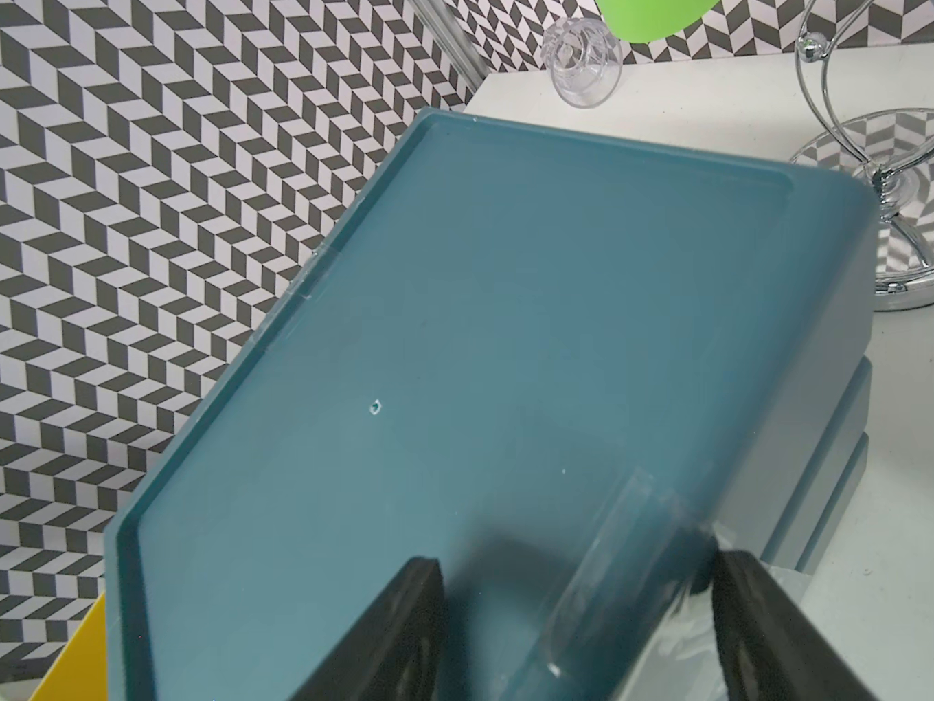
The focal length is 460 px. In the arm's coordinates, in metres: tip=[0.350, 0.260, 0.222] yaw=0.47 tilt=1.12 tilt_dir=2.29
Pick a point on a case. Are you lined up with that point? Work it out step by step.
Case: at (499, 341)
Going straight down, the gripper lands at: (557, 569)
Error right in the image ≈ -0.014 m
Error up in the image ≈ 0.051 m
Image right, in the arm's axes = (cos(yaw), sin(yaw)) = (cos(0.47), sin(0.47)) = (0.892, 0.453)
Image up, in the arm's axes = (-sin(yaw), cos(yaw)) = (-0.453, 0.892)
Move = error right * image right + error up * image up = -0.014 * (0.892, 0.453) + 0.051 * (-0.453, 0.892) = (-0.036, 0.039) m
Goal = tip + move = (0.350, 0.260) + (-0.036, 0.039) = (0.314, 0.299) m
Length of the move = sqrt((-0.036)^2 + 0.039^2) = 0.053 m
Lined up (within 0.02 m)? 0.053 >= 0.02, so no
